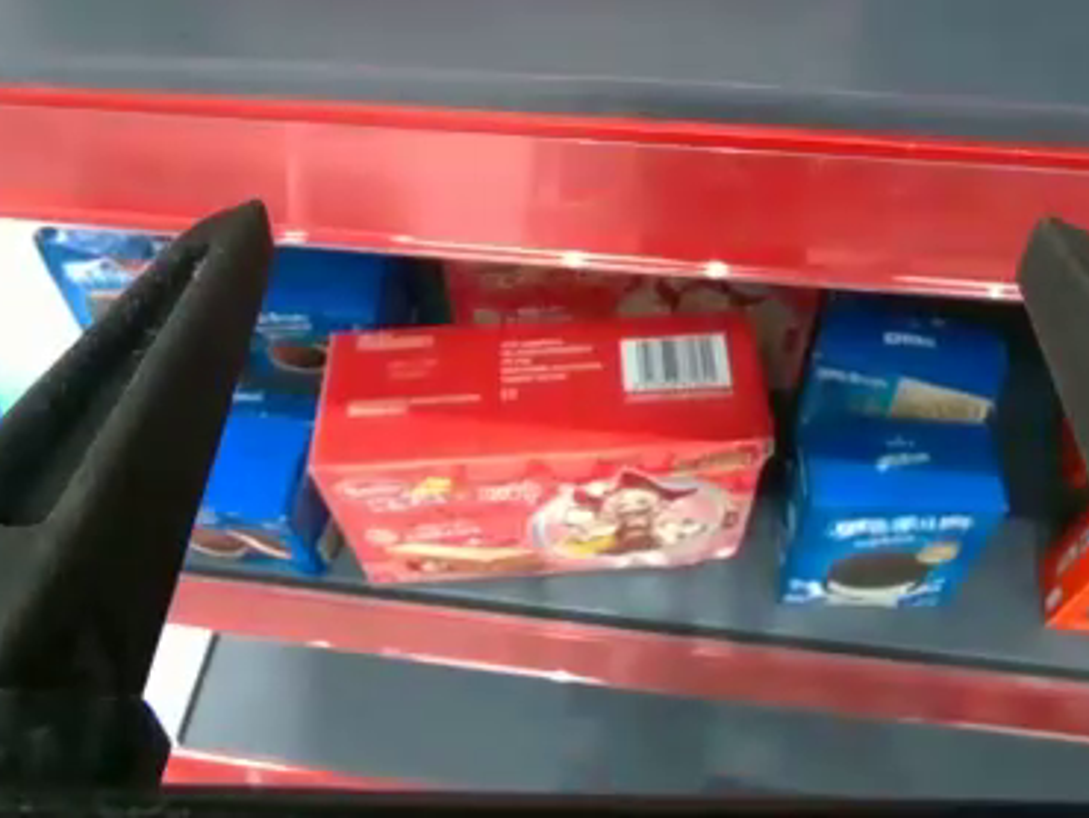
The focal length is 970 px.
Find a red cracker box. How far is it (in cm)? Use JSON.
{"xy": [531, 448], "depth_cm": 48.0}
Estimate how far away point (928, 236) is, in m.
0.235
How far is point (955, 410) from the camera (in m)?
0.507
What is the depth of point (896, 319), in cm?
52.5
